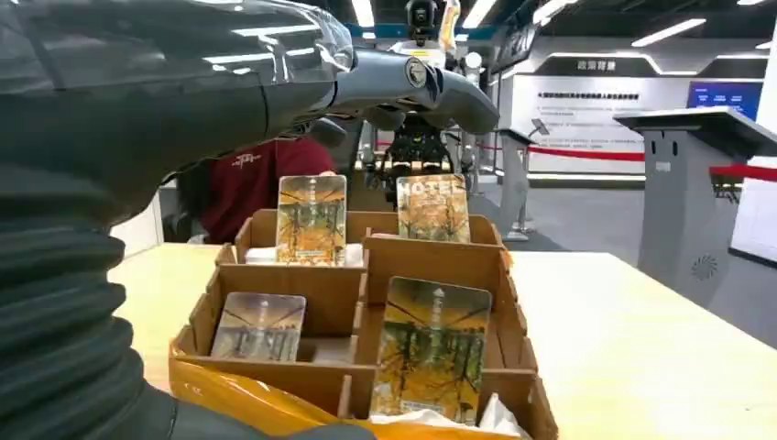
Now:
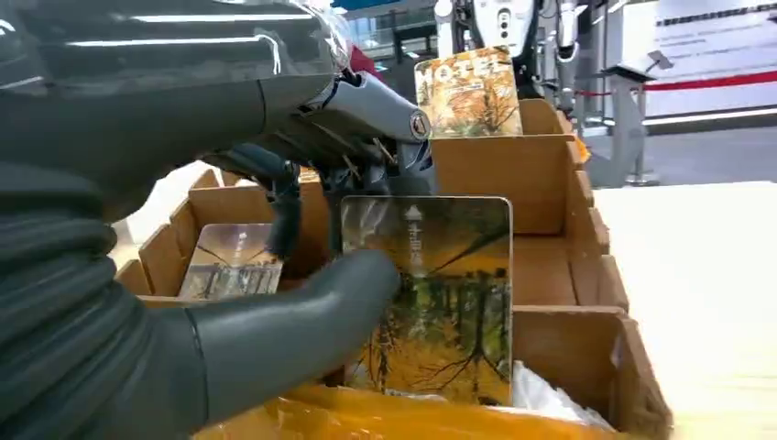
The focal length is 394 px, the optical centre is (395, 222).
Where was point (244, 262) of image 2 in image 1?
[268, 326]
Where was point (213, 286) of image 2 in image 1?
[243, 345]
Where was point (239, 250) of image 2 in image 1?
[263, 316]
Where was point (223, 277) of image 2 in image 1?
[251, 337]
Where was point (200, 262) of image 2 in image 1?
[228, 324]
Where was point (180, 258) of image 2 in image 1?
[212, 320]
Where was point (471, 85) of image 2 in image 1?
[437, 200]
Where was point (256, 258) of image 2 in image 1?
[278, 323]
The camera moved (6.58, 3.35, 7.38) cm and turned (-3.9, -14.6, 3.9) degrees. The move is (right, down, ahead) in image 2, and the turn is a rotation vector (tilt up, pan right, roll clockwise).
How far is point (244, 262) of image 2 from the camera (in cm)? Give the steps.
In image 1: (268, 326)
Lens distortion: small
Corrected for the turn = (268, 326) rotated by (3.9, 14.6, -3.9) degrees = (380, 298)
Disparity in x = 380 - 244 = 136 px
Pixels from centre = 380 - 395 = -15 px
Depth = (focal length × move right - pixels from centre × move ahead) / disparity = (394 × 6.58 - (-15) × 7.38) / 136 = (2592.52 - (-110.7)) / 136 = 2703.22 / 136 = 19.9 cm
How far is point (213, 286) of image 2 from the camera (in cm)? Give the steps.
In image 1: (243, 345)
Lens distortion: small
Corrected for the turn = (243, 345) rotated by (3.9, 14.6, -3.9) degrees = (359, 316)
Disparity in x = 359 - 213 = 146 px
Pixels from centre = 359 - 395 = -36 px
Depth = (focal length × move right - pixels from centre × move ahead) / disparity = (394 × 6.58 - (-36) × 7.38) / 146 = (2592.52 - (-265.68)) / 146 = 2858.2 / 146 = 19.6 cm
